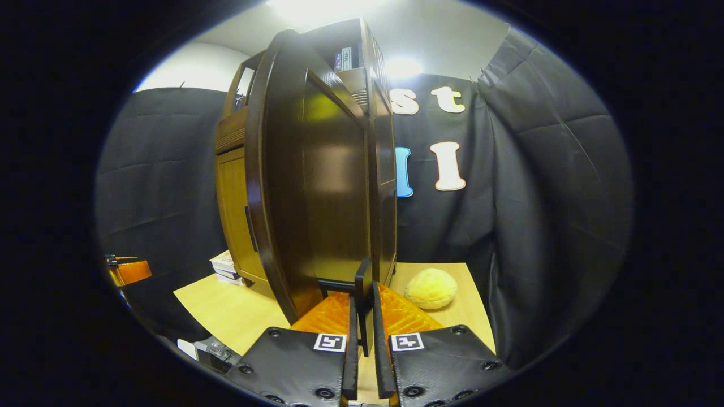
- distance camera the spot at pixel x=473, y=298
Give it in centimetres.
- Roughly 48.6 cm
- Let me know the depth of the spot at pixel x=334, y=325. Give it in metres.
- Roughly 0.079 m
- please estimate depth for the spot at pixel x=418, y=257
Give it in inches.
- Roughly 40.4 in
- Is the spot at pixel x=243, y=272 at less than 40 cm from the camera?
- No
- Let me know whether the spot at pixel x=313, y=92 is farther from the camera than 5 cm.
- Yes
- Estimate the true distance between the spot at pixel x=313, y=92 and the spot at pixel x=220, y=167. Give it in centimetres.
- Roughly 55.6 cm
